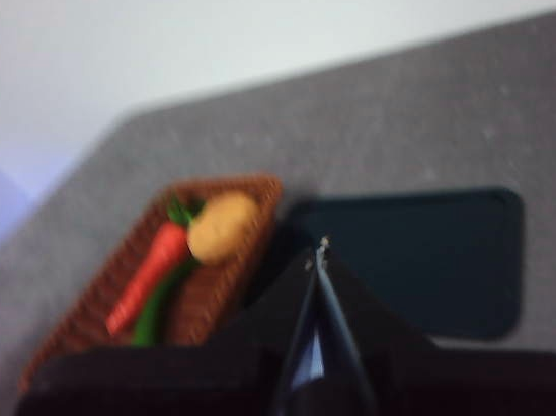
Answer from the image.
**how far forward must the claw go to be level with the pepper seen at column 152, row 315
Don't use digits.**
eleven inches

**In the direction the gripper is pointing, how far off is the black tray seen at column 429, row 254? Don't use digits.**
eleven inches

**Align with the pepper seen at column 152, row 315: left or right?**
left

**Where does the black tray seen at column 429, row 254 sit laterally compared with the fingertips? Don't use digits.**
right by four inches

